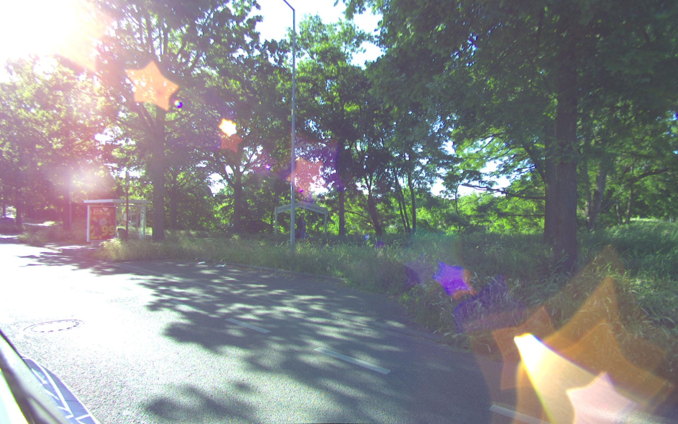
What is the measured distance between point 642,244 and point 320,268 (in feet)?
33.4

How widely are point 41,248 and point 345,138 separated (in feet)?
61.1

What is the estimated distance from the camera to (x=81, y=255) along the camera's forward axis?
1491 cm

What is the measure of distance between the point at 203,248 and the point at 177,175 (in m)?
21.5

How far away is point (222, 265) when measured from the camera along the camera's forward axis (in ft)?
37.0

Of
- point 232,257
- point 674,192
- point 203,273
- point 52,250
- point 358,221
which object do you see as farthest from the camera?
point 674,192

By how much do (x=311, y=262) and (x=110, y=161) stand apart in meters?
20.5

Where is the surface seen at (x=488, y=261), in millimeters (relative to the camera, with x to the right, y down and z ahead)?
(2704, 871, 6157)

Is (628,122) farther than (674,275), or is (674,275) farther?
(628,122)

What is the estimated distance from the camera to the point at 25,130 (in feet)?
70.8

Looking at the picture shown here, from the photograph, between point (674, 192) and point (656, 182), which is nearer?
point (656, 182)

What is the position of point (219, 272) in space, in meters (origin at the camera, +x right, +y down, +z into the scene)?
(-3.30, 1.73, 10.14)

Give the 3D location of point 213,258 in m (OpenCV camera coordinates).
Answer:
(-4.18, 1.60, 12.20)

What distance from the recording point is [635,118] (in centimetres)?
678

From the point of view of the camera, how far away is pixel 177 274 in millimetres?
10001

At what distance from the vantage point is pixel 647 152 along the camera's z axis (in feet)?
78.6

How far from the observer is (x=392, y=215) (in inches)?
1052

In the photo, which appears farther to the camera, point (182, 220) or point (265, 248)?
point (182, 220)

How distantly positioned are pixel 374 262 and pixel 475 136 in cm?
548

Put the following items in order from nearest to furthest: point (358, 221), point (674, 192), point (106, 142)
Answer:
point (106, 142)
point (358, 221)
point (674, 192)

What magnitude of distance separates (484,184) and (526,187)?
4.44m

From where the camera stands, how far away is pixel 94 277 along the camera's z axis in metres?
9.61

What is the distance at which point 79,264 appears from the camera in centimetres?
1209
